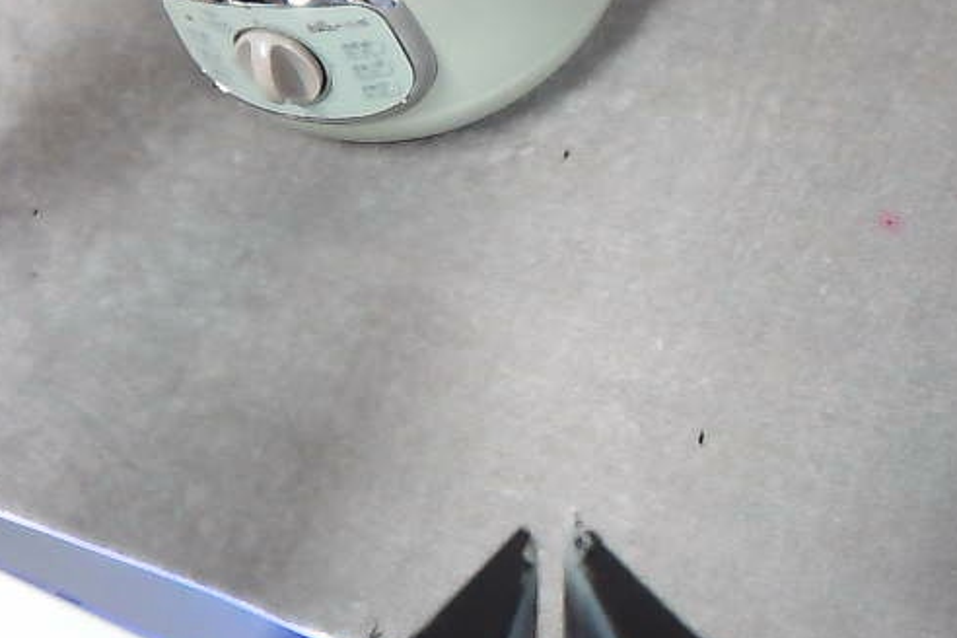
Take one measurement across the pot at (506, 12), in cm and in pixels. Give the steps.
Actual size ≈ 19.3 cm
Edge pixels: (174, 29), (594, 29)
Apparent size = 594 - 174 = 420 px
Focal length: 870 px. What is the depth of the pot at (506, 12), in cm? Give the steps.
Distance = focal length * actual size / apparent size = 870 * 19.3 / 420 = 40.0 cm
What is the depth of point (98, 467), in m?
0.421
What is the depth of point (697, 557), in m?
0.361
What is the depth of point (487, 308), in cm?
42.0
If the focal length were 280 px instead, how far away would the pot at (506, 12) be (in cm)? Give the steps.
Distance = focal length * actual size / apparent size = 280 * 19.3 / 420 = 12.9 cm
